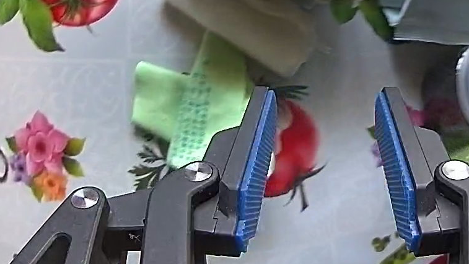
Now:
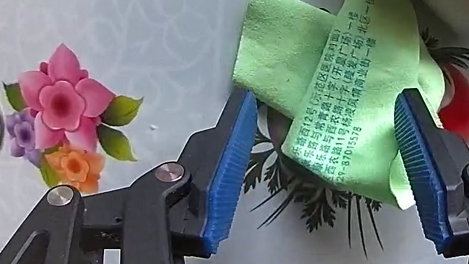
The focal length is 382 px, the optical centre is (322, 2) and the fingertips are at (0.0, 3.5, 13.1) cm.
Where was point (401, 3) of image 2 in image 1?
[231, 62]
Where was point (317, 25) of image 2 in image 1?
[177, 83]
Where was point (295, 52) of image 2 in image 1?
[165, 101]
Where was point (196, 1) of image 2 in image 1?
[109, 77]
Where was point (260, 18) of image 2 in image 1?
[143, 83]
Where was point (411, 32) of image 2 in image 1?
[237, 80]
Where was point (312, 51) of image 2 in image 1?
[176, 99]
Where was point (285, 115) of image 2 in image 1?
[166, 140]
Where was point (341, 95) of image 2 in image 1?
[194, 125]
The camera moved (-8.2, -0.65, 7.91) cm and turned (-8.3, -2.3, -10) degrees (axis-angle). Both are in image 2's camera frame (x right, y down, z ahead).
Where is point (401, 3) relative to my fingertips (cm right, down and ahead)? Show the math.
Match in image 1: (231, 62)
Lens distortion: small
Without the rotation = (231, 62) rotated by (8.3, 2.3, 10) degrees = (244, -9)
Parallax in x = 244 - 401 = -157 px
Pixels from centre = 244 - 322 = -78 px
Depth = (focal length * move right - pixels from centre * move ahead) / parallax = (382 * (-8.2) - (-78) * 7.91) / (-157) = (-3132.4 - (-616.98)) / (-157) = -2515.42 / (-157) = 16.0 cm
Right of the camera = (x - centre x) * depth / focal length = (401 - 322) * 16.0 / 382 = 3.3 cm
Down from the camera = (y - centre y) * depth / focal length = (3 - 2) * 16.0 / 382 = 0.0 cm
Offset = (right, down, depth) - fingertips = (3.3, 0.0, 16.0) - (0.0, 3.5, 13.1) = (3.3, -3.5, 2.9) cm
Would closing now pinch that exact spot? no
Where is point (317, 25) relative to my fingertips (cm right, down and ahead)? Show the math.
Match in image 1: (177, 83)
Lens distortion: too large to triangulate
Depth by eye: about 14.5 cm
Right of the camera = (x - centre x) * depth / focal length = (317 - 322) * 14.5 / 382 = -0.2 cm
Down from the camera = (y - centre y) * depth / focal length = (25 - 2) * 14.5 / 382 = 0.9 cm
Offset = (right, down, depth) - fingertips = (-0.2, 0.9, 14.5) - (0.0, 3.5, 13.1) = (-0.2, -2.6, 1.4) cm
Would closing now pinch that exact spot? no
